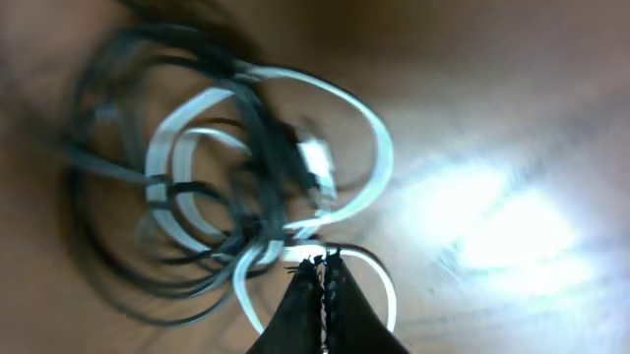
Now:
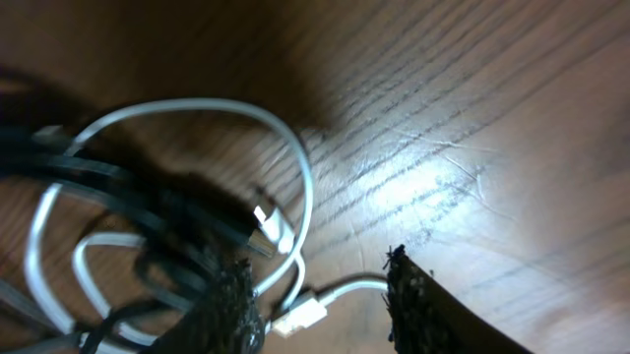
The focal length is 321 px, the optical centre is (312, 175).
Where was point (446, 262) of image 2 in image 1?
[551, 191]
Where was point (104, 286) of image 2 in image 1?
[225, 171]
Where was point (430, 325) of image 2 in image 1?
on the gripper
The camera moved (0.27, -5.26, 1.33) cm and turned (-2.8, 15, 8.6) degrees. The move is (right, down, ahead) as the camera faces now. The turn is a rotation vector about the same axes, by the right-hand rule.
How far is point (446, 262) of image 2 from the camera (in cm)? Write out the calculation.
In image 1: (551, 191)
Lens distortion: small
With the camera's turn undone = (551, 191) rotated by (2.8, -15, -8.6) degrees = (439, 149)
Parallax in y = 149 - 262 = -113 px
Pixels from centre = 149 - 175 = -26 px
Depth = (focal length * move down - pixels from centre * move ahead) / parallax = (321 * (-5.26) - (-26) * 1.33) / (-113) = (-1688.46 - (-34.58)) / (-113) = -1653.88 / (-113) = 14.6 cm
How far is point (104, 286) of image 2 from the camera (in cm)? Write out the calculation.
In image 1: (225, 171)
Lens distortion: small
With the camera's turn undone = (225, 171) rotated by (2.8, -15, -8.6) degrees = (125, 175)
Parallax in y = 175 - 286 = -111 px
Pixels from centre = 175 - 175 = 0 px
Depth = (focal length * move down - pixels from centre * move ahead) / parallax = (321 * (-5.26) - 0 * 1.33) / (-111) = (-1688.46 - 0) / (-111) = -1688.46 / (-111) = 15.2 cm
